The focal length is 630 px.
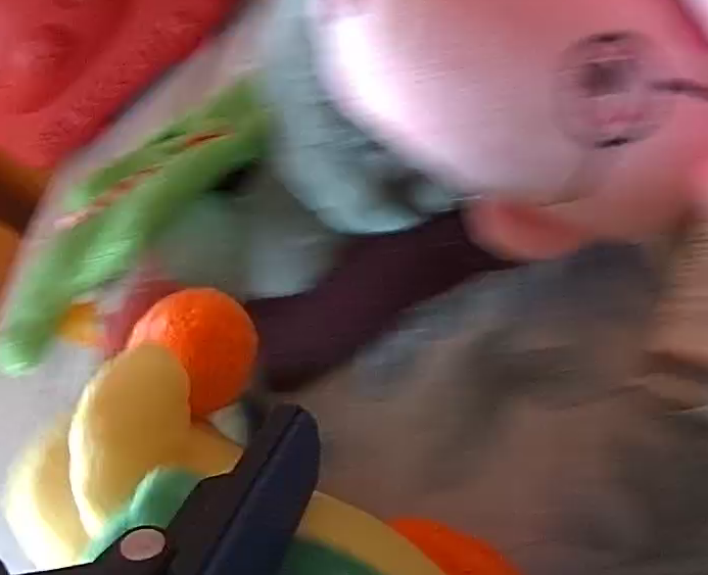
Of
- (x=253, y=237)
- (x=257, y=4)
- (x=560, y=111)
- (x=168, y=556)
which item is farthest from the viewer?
(x=257, y=4)

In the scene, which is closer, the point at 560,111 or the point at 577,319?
the point at 560,111

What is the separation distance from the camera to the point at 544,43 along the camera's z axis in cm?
11.9

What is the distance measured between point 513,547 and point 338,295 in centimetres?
10.4

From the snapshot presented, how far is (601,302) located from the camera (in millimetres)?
174

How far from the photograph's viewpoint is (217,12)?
0.465m

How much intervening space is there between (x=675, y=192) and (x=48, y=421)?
0.373 meters

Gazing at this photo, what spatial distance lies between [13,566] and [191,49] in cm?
40.7

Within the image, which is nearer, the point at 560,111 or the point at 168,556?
the point at 168,556

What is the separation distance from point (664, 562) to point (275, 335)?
151 mm

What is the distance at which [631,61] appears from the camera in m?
0.119

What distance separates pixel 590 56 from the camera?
119 mm

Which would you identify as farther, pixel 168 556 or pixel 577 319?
pixel 577 319

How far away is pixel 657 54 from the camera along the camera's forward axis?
0.387 ft

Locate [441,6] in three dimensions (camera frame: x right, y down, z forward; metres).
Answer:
(0.016, -0.057, 0.119)

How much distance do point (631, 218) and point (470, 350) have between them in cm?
7.3

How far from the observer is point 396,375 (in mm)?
209

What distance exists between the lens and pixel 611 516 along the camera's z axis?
5.70 inches

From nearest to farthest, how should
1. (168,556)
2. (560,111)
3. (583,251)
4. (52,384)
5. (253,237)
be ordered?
(168,556)
(560,111)
(583,251)
(253,237)
(52,384)

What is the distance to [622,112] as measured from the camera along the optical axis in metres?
0.123

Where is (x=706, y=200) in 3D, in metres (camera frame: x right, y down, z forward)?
(0.082, -0.020, 0.129)

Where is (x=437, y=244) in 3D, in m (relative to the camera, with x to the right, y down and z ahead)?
(0.028, -0.014, 0.206)
